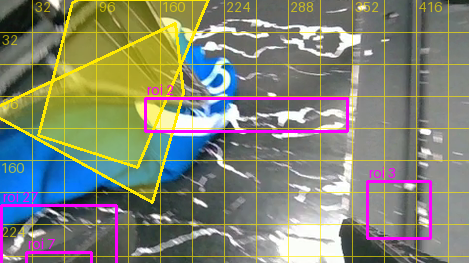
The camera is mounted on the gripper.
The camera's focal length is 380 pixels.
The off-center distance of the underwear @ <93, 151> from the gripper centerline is 9.0 cm to the left.
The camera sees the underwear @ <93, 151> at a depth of 23.3 cm.
